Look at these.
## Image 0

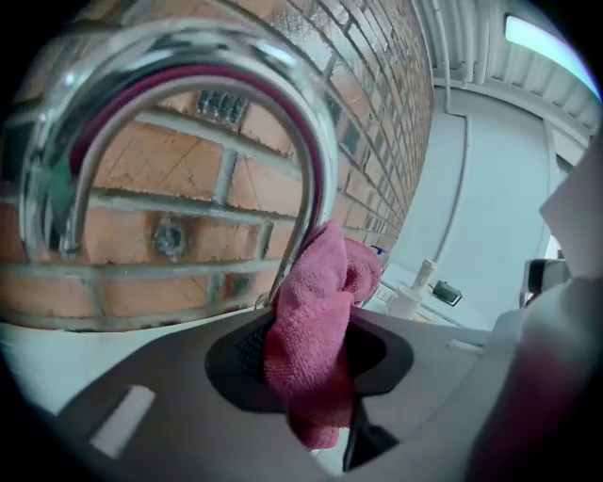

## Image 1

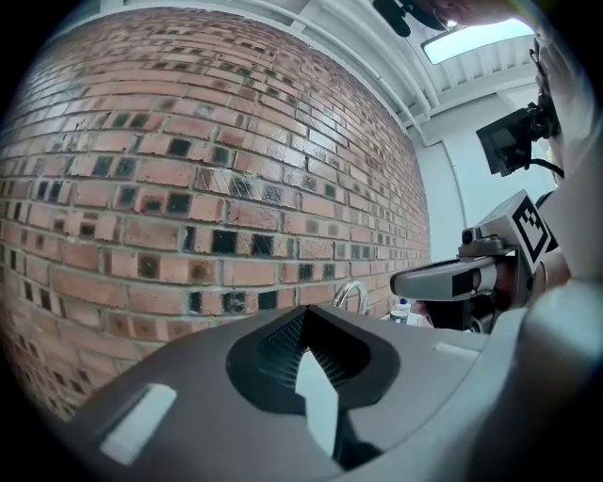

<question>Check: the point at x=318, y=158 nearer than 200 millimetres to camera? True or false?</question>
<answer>False.</answer>
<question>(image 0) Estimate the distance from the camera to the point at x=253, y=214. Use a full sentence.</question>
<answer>The camera sees the point at x=253, y=214 at a depth of 145 millimetres.</answer>
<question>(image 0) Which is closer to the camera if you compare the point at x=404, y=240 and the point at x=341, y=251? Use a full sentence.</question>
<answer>Out of the point at x=404, y=240 and the point at x=341, y=251, closest to the camera is the point at x=341, y=251.</answer>
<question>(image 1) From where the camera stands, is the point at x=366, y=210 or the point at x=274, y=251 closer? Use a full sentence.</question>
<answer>From the camera's viewpoint, the closer of the point at x=366, y=210 and the point at x=274, y=251 is the point at x=274, y=251.</answer>
